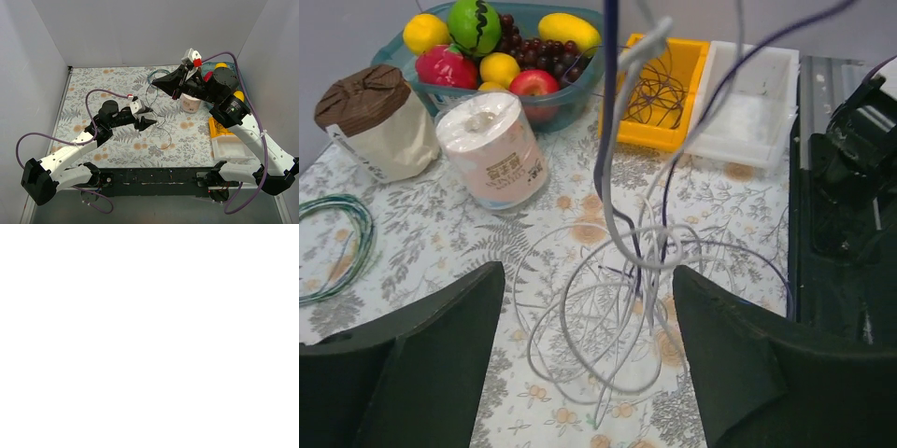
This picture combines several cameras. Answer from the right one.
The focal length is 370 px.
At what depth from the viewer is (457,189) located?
1.705ft

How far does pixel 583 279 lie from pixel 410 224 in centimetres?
25.2

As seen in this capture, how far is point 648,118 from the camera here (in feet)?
1.81

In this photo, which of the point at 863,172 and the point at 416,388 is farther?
the point at 863,172

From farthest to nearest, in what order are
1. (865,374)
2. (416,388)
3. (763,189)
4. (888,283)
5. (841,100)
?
(841,100) > (763,189) > (888,283) > (416,388) > (865,374)

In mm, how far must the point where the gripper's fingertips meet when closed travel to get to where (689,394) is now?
263

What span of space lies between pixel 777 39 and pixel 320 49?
74.0 cm

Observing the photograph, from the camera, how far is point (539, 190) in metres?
0.51

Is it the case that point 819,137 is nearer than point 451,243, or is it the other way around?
point 451,243

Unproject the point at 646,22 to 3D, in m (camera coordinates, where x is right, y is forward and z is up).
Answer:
(0.099, 0.639, 0.362)

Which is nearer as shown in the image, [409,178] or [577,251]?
[577,251]

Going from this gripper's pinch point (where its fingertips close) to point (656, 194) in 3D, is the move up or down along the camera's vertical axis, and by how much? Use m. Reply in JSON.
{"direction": "up", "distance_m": 0.062}

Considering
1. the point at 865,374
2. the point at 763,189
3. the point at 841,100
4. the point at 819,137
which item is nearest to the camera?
the point at 865,374

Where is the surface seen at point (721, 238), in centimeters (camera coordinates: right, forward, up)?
(15.8, 44.1, -1.3)

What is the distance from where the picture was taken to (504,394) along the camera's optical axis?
0.36 m

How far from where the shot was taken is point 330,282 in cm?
45.1

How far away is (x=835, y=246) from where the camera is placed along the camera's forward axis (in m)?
0.42

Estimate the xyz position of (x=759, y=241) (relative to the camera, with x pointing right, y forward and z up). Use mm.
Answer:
(201, 435, -16)

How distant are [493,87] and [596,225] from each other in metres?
0.28

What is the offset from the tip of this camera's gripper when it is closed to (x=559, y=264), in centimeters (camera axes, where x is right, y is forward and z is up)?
(-3.5, 29.0, -2.6)

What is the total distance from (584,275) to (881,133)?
1.080 feet

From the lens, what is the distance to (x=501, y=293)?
5.96 inches

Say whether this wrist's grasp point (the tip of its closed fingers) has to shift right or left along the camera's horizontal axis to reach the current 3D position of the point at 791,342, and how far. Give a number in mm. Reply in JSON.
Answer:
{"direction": "right", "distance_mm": 41}

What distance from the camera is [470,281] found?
0.389ft

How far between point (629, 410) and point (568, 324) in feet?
0.35

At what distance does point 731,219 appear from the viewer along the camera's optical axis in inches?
17.88

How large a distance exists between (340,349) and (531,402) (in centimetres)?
33.2
